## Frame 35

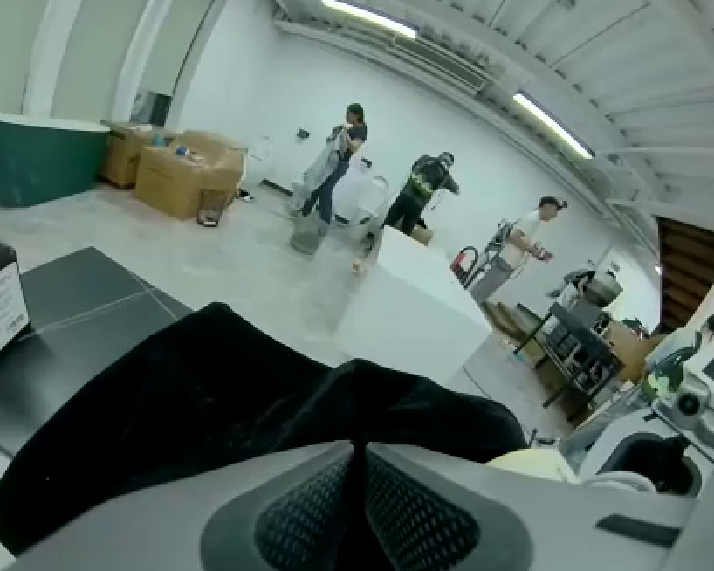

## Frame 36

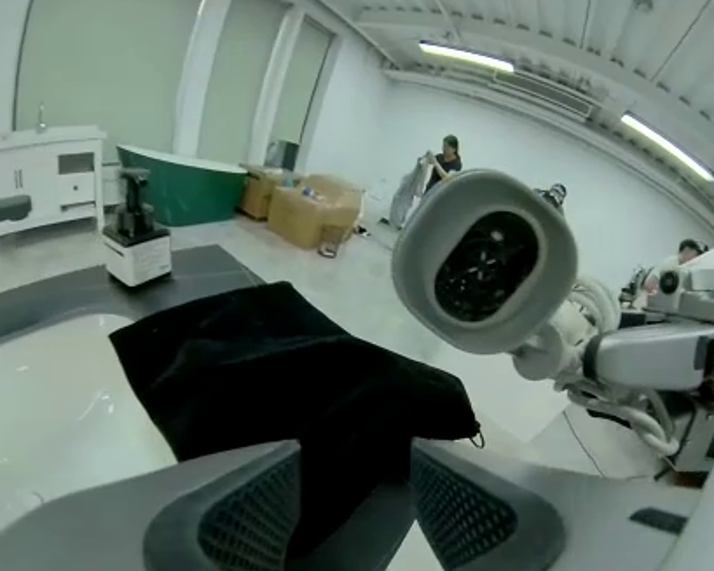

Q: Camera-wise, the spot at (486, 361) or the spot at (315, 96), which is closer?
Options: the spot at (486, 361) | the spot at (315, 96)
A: the spot at (486, 361)
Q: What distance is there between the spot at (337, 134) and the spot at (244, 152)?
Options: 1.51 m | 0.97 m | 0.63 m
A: 1.51 m
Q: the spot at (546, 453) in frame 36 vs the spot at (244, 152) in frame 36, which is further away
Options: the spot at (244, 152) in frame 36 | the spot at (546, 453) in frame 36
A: the spot at (244, 152) in frame 36
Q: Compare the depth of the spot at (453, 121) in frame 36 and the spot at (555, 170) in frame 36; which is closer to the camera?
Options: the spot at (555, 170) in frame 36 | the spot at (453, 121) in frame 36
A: the spot at (555, 170) in frame 36
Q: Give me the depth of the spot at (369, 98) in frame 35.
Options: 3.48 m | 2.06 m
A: 3.48 m
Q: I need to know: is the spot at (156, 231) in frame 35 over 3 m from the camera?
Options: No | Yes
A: No
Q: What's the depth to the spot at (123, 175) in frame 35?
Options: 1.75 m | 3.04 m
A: 1.75 m
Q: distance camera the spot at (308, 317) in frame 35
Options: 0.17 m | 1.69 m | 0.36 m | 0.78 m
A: 1.69 m
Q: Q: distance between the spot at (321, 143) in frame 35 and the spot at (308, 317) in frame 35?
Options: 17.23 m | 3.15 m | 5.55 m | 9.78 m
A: 3.15 m
